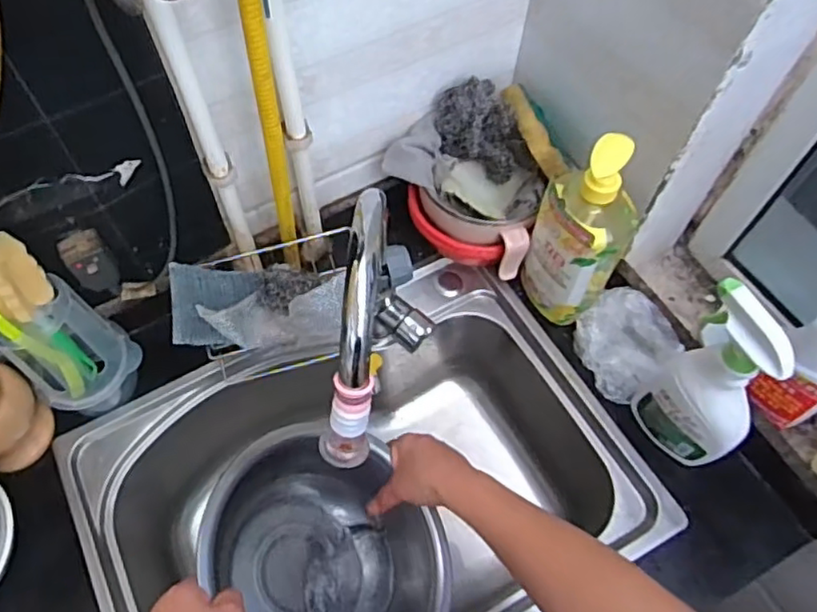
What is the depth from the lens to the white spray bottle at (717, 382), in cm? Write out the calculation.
Edge pixels: (767, 307), (662, 452)
True size across the view ≈ 17.3 cm
Apparent size = √((767 - 662)² + (452 - 307)²) = 179 px
Focal length ≈ 640 px
Distance = focal length × true size / apparent size = 640 × 17.3 / 179 = 61.9 cm
